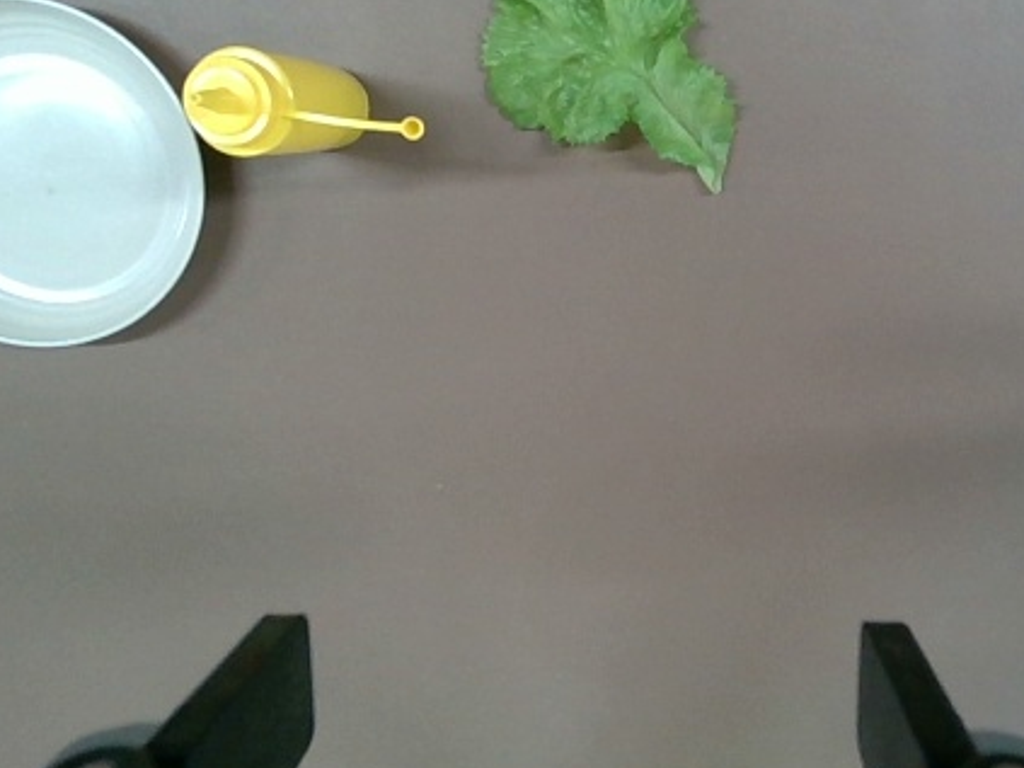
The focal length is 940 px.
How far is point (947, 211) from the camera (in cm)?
57.5
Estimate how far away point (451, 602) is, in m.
0.612
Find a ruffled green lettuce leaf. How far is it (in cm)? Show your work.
Position in the image: (603, 59)
Edge pixels: (491, 14), (731, 90)
Apparent size = sqrt((731 - 491)^2 + (90 - 14)^2) = 252 px
True size: about 14.5 cm
Distance = focal length * true size / apparent size = 940 * 14.5 / 252 = 54.1 cm
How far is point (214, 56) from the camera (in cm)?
39.8
